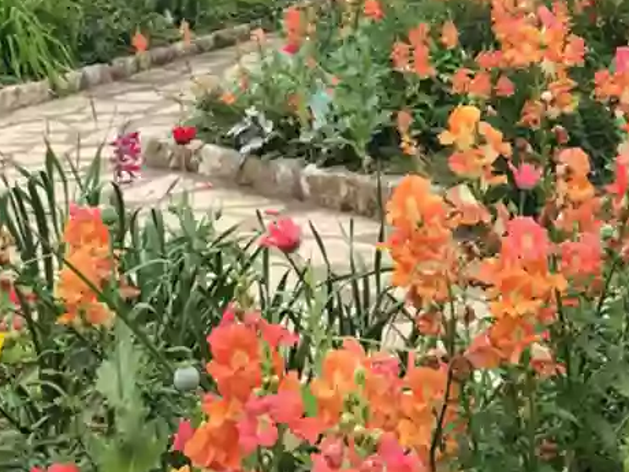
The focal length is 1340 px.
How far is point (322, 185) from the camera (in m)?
4.562
